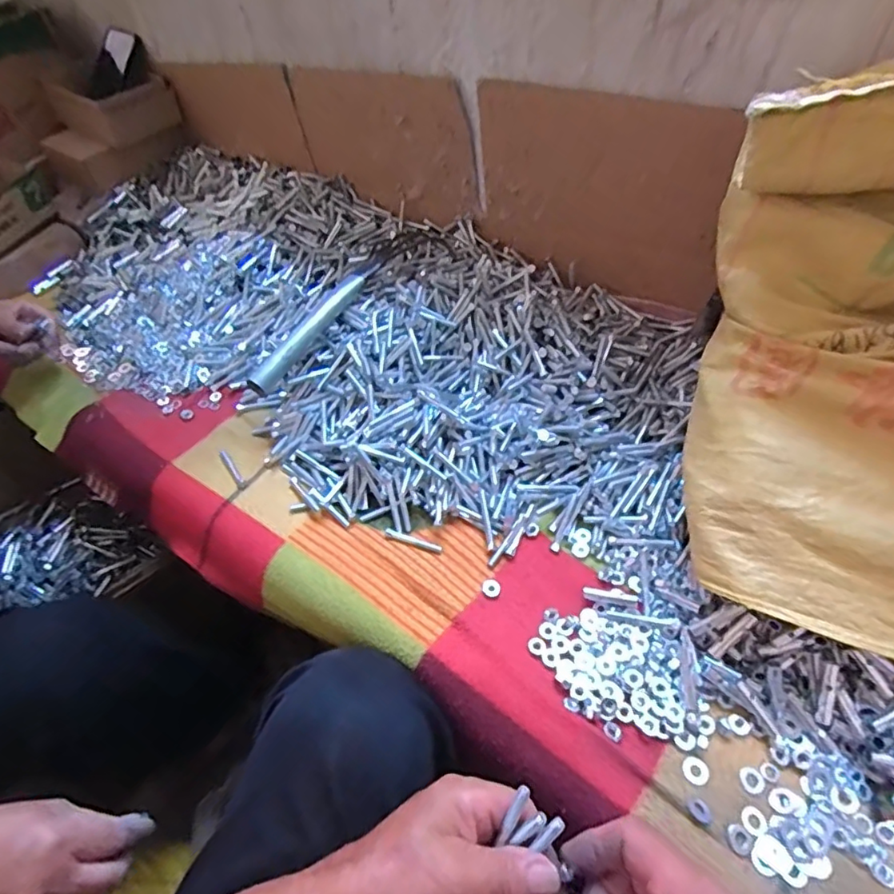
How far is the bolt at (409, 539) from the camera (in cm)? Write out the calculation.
Edges: (383, 532), (442, 550)
Real size ≈ 5.9 cm
Apparent size = sqrt((442 - 383)^2 + (550 - 532)^2) = 62 px
Focal length ≈ 560 px
Distance from the camera = focal length * real size / apparent size = 560 * 5.9 / 62 = 53.3 cm
